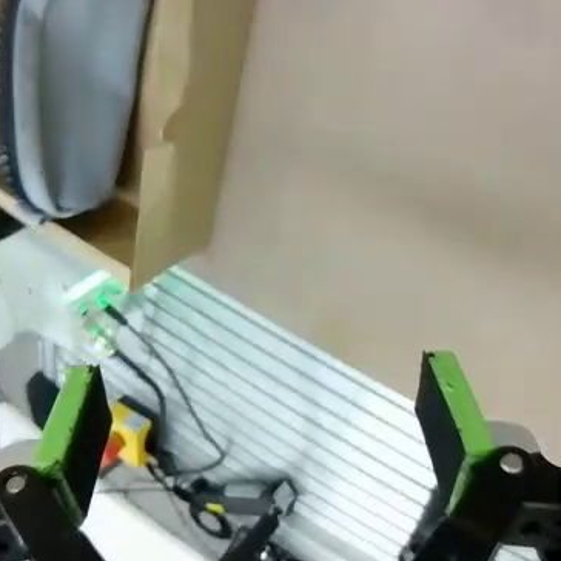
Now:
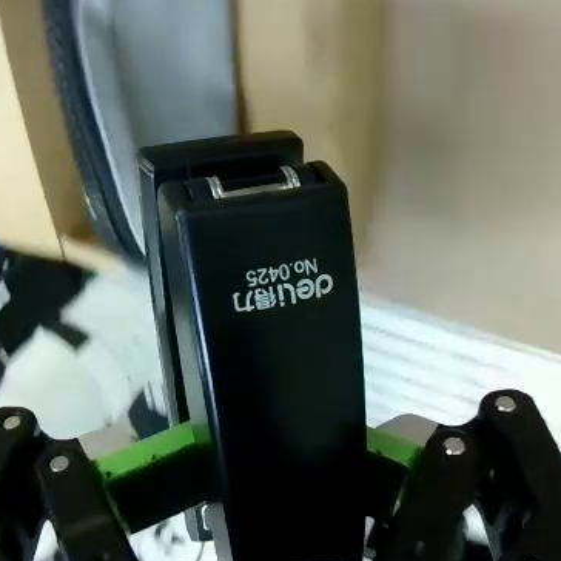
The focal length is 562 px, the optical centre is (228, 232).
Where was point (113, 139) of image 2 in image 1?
[23, 108]
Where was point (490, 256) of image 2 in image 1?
[300, 269]
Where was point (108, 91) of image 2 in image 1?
[28, 70]
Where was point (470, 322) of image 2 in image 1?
[281, 324]
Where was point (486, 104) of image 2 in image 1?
[309, 142]
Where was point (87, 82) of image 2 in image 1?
[14, 60]
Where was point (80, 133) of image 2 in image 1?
[2, 96]
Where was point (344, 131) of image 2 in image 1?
[178, 134]
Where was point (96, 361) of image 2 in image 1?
out of view
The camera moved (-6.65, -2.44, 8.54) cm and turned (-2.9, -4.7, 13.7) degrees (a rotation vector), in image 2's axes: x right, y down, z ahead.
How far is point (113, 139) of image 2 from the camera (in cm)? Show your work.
In image 1: (23, 108)
Lens distortion: too large to triangulate
Depth ~ 25.5 cm
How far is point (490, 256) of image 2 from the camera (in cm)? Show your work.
In image 1: (300, 269)
Lens distortion: too large to triangulate
Depth ~ 29.8 cm
